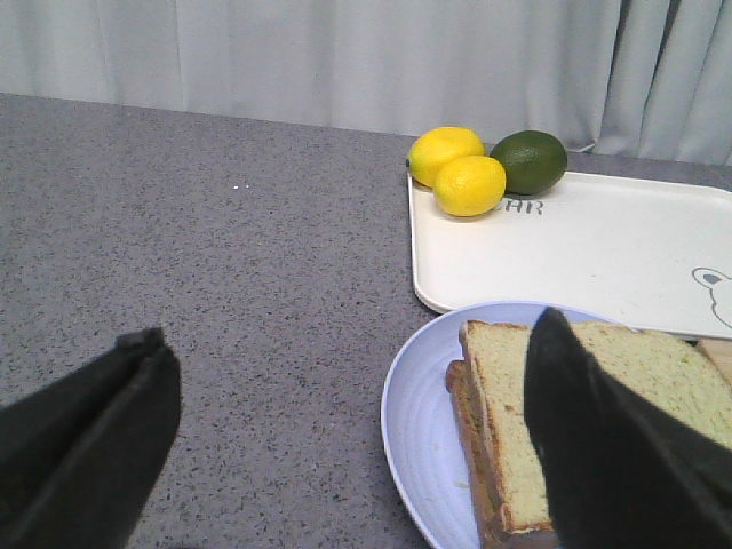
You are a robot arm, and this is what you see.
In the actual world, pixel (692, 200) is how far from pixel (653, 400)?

42.5 centimetres

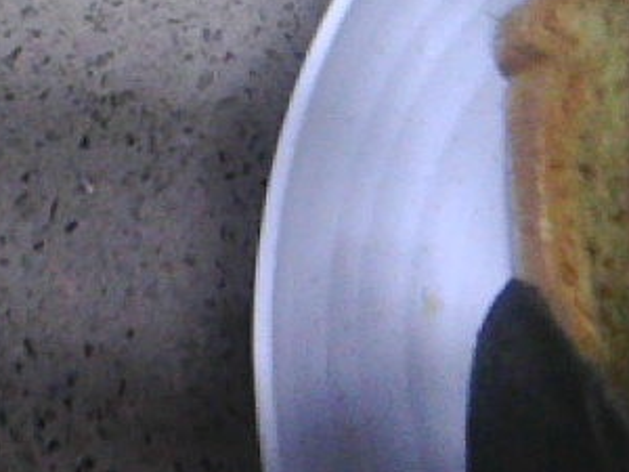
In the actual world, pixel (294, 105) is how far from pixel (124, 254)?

4.4 centimetres

